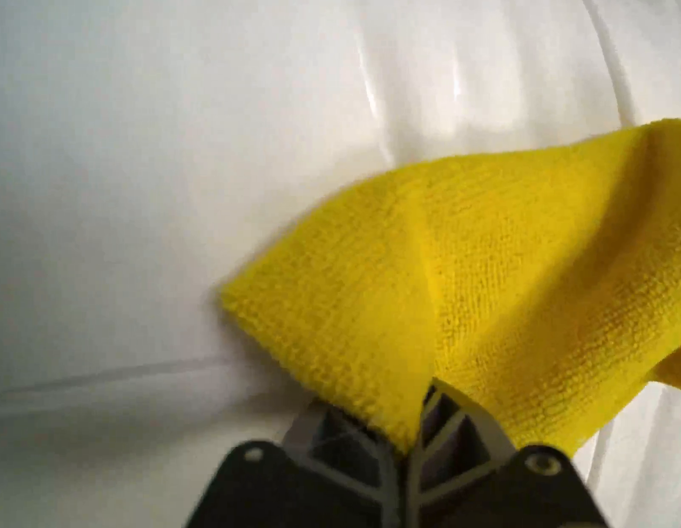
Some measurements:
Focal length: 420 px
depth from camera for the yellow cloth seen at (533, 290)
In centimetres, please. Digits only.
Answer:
11.0
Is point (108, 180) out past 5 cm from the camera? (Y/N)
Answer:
Y.
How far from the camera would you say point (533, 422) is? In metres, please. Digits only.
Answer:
0.102
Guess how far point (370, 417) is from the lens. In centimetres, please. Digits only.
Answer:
8.4
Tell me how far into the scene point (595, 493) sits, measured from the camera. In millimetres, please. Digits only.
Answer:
209
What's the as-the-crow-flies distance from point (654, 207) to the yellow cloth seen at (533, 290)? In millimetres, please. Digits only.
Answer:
48
